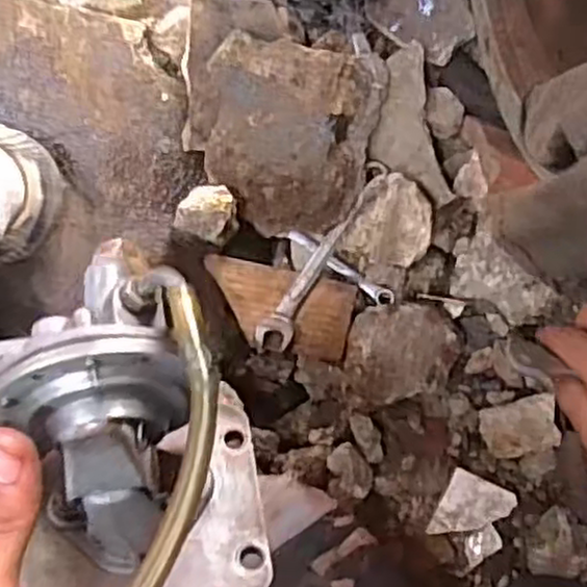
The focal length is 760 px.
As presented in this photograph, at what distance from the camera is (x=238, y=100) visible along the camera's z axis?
0.479 metres

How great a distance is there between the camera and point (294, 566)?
45.1 cm

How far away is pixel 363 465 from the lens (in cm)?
49.6

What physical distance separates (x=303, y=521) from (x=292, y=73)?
27.0cm

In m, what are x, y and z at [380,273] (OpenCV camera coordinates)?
(0.058, -0.014, 0.505)

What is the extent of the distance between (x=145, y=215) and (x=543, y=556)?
346 millimetres

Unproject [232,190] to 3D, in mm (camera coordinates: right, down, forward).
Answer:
(-37, -65, 487)

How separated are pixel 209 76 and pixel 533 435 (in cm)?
31.1

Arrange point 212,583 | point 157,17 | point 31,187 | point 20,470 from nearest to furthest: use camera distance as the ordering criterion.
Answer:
point 20,470 < point 212,583 < point 31,187 < point 157,17

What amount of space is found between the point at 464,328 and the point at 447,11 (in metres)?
0.208

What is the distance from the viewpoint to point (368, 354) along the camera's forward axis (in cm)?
48.0

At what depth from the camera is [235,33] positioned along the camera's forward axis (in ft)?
1.575

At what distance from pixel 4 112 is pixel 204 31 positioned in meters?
0.135

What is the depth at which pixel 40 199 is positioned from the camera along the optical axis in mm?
468

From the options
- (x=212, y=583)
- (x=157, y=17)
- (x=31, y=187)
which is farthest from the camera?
(x=157, y=17)

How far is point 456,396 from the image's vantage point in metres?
0.520

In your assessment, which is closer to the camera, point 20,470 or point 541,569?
point 20,470

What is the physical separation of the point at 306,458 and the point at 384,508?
0.069m

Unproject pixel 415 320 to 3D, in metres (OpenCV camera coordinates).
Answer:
(0.079, 0.017, 0.487)

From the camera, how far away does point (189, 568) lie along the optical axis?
30.8 cm

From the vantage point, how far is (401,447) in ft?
1.680

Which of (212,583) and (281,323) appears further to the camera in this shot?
(281,323)
